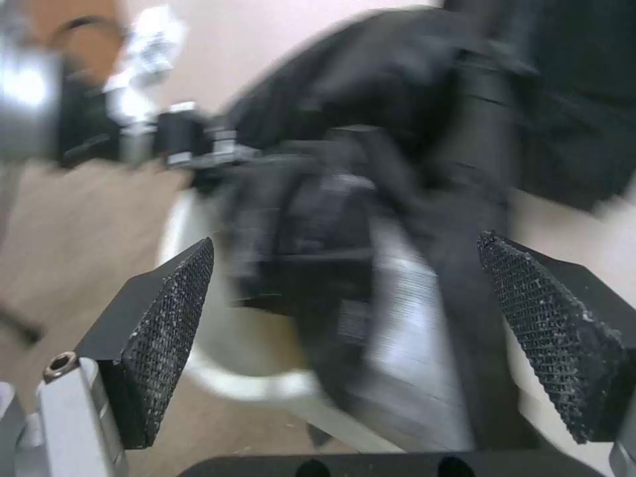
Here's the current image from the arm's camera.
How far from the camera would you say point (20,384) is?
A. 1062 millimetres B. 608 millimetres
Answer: B. 608 millimetres
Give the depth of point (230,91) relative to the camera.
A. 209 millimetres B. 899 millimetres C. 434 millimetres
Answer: B. 899 millimetres
